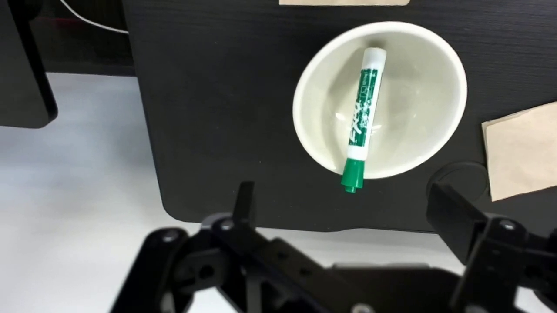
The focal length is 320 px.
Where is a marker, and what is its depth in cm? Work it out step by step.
Pixel: (365, 113)
Edge pixels: (350, 192), (376, 48)
Span in the image = sqrt((376 - 350)^2 + (192 - 48)^2) = 146 px
Physical span: about 11.4 cm
Distance from the camera = focal length * physical span / span in the image = 320 * 11.4 / 146 = 25.0 cm
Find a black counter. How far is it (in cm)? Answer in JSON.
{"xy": [217, 109], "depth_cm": 31.6}
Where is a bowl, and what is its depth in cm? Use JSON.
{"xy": [422, 87], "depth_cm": 26.4}
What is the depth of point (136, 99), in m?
0.788
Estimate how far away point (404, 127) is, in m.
0.283
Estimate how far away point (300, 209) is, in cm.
38.2
